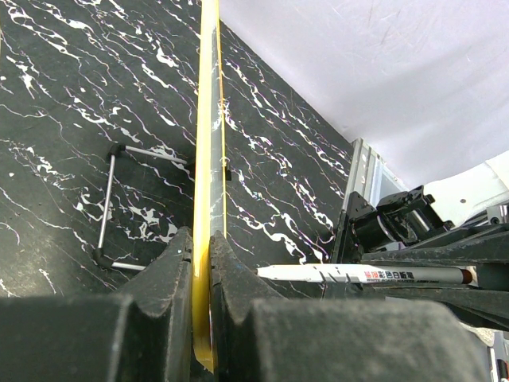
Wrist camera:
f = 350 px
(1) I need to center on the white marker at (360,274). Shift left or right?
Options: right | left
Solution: right
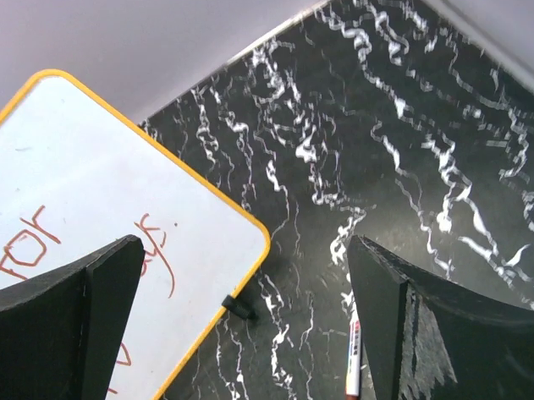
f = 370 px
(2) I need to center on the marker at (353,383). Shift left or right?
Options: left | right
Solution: right
